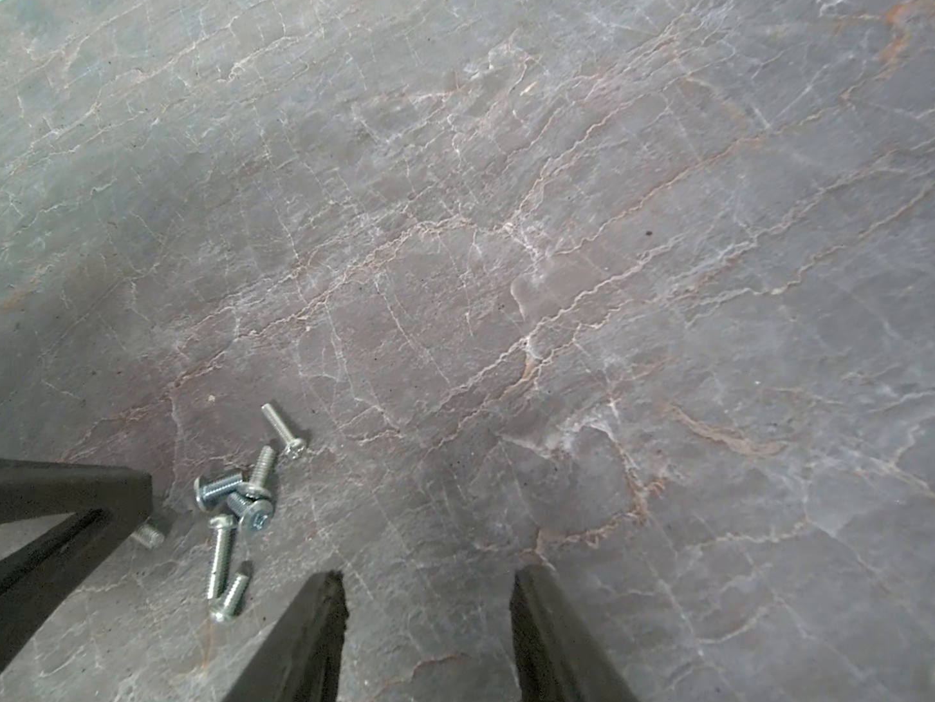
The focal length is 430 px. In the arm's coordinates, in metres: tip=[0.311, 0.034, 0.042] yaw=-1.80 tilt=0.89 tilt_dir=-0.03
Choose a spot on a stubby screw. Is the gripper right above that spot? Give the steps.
Stubby screw: pixel (292, 444)
Spot straight below the gripper: (457, 594)
Offset right in the picture ≈ -0.056 m
Offset up in the picture ≈ 0.042 m
Picture right, in the arm's axes = (cos(yaw), sin(yaw)) = (cos(-1.80), sin(-1.80)) = (-0.227, -0.974)
Picture up, in the arm's axes = (-sin(yaw), cos(yaw)) = (0.974, -0.227)
Move = offset right × picture right + offset up × picture up = -0.056 × (-0.227, -0.974) + 0.042 × (0.974, -0.227) = (0.054, 0.045) m
Goal = tip + move = (0.311, 0.034) + (0.054, 0.045) = (0.365, 0.079) m
Length of the move = √(0.054² + 0.045²) = 0.070 m
Lined up (within 0.02 m)? 0.070 ≥ 0.02, so no
